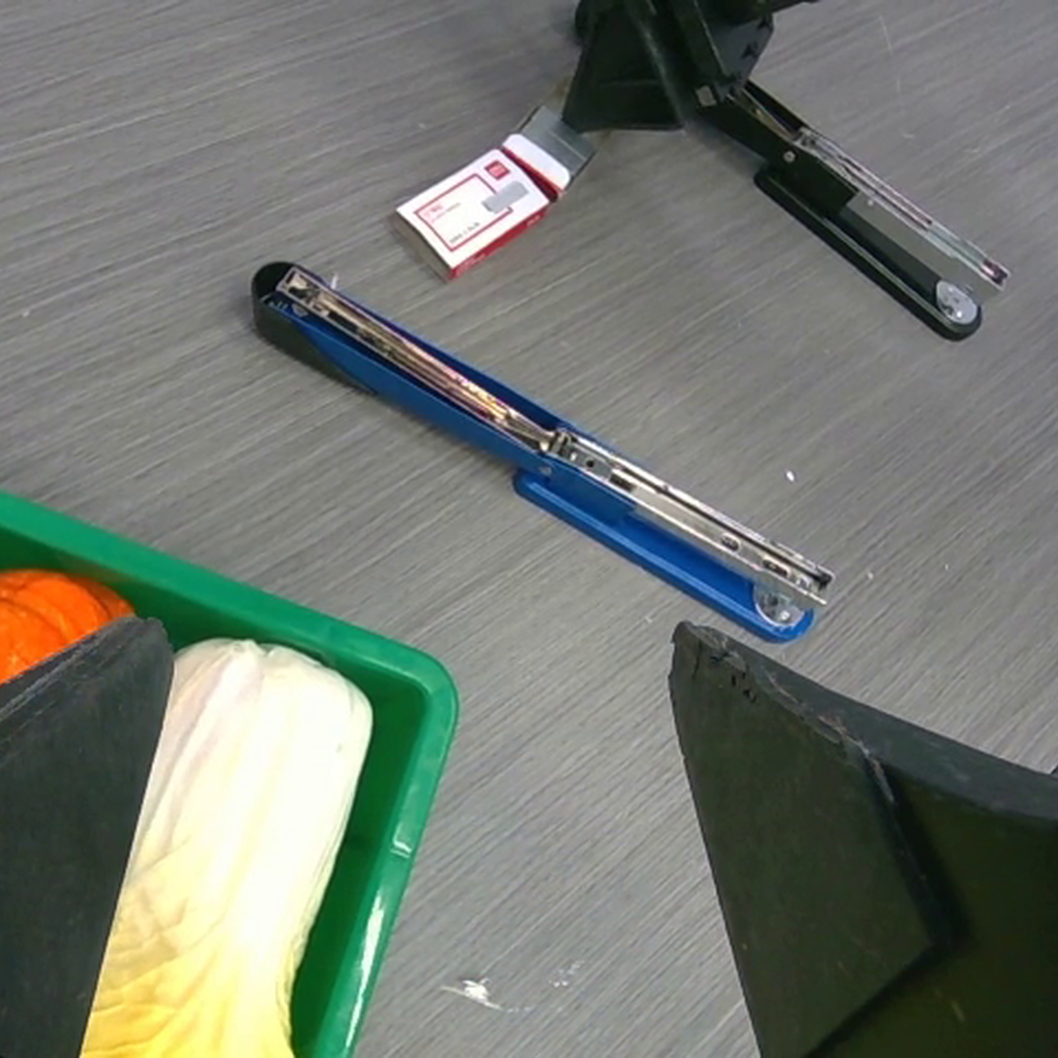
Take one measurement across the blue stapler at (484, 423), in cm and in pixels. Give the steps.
Actual size ≈ 28.9 cm
Endpoints: (251, 287), (815, 616)
Apparent size = √((815 - 251)² + (616 - 287)²) = 653 px
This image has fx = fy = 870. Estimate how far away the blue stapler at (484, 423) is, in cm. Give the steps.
Depth = focal length × actual size / apparent size = 870 × 28.9 / 653 = 38.5 cm
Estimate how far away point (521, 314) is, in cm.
41.3
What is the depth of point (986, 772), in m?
0.082
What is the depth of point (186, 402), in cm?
35.5
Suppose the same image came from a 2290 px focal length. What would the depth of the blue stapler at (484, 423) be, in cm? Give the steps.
Depth = focal length × actual size / apparent size = 2290 × 28.9 / 653 = 101.3 cm
